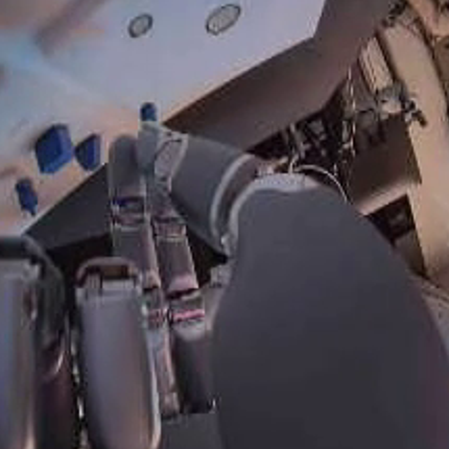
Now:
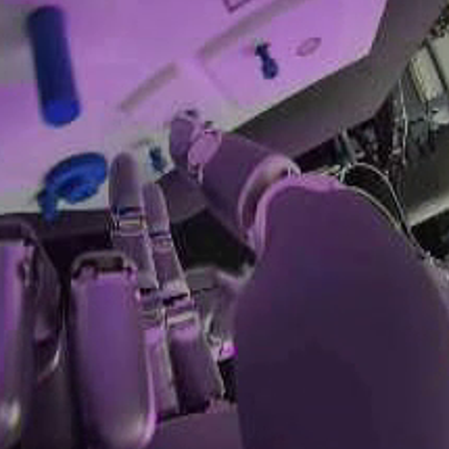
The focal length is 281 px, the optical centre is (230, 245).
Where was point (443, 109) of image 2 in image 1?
[392, 99]
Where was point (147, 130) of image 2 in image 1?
[7, 159]
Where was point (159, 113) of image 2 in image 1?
[14, 138]
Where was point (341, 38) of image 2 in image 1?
[277, 12]
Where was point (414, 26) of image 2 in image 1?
[375, 2]
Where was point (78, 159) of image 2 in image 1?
out of view
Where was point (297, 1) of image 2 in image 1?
out of view
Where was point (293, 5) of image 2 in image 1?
out of view
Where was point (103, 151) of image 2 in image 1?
out of view
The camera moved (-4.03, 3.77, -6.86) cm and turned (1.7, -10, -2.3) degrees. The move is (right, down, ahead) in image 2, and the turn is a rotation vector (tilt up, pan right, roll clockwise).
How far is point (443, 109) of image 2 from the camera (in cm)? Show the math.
In image 1: (392, 99)
Lens distortion: too large to triangulate
Depth by eye ≈ 119.7 cm
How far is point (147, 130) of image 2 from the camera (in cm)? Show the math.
In image 1: (7, 159)
Lens distortion: too large to triangulate
Depth by eye ≈ 23.8 cm
